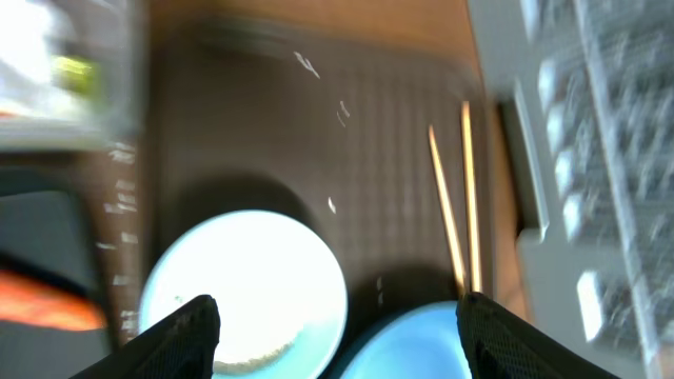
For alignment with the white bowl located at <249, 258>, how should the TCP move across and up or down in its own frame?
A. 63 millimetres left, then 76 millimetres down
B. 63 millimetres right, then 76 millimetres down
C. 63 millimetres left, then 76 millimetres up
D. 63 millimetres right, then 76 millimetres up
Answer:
A
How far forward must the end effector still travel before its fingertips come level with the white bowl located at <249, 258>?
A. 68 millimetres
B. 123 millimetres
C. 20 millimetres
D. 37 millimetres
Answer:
B
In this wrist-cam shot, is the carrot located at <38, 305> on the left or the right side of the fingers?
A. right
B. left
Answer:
B
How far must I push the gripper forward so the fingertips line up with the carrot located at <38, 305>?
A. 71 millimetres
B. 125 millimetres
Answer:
A
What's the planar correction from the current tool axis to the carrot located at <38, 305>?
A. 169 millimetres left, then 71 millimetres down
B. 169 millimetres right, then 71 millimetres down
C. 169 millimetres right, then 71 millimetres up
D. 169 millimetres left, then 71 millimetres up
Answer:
A
